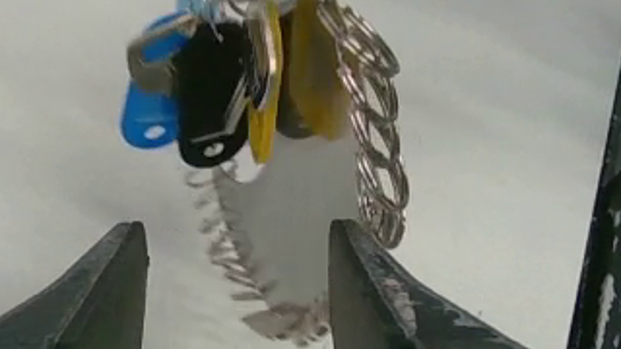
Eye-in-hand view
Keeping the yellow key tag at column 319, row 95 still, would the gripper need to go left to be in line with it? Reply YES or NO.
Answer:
NO
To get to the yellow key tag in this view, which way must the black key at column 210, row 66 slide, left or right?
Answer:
right
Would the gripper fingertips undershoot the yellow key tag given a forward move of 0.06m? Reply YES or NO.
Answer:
NO
